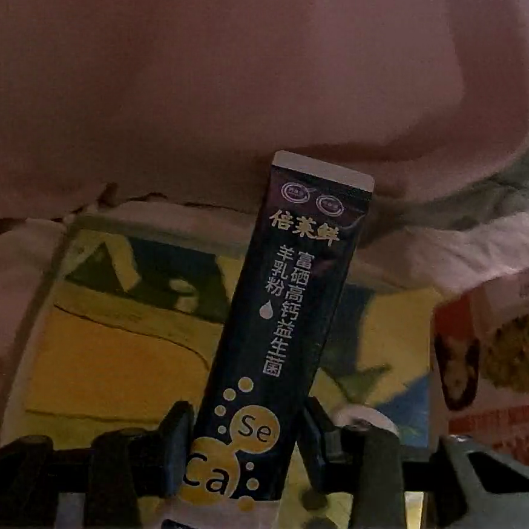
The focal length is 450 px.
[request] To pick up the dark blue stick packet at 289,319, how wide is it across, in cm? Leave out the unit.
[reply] 3.5
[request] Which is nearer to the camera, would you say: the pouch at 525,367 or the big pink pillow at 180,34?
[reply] pouch
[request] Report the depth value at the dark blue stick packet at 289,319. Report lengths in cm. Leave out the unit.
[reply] 15.3
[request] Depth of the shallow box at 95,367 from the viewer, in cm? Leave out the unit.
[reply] 27.0
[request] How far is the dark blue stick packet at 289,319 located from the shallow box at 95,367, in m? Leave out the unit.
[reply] 0.164
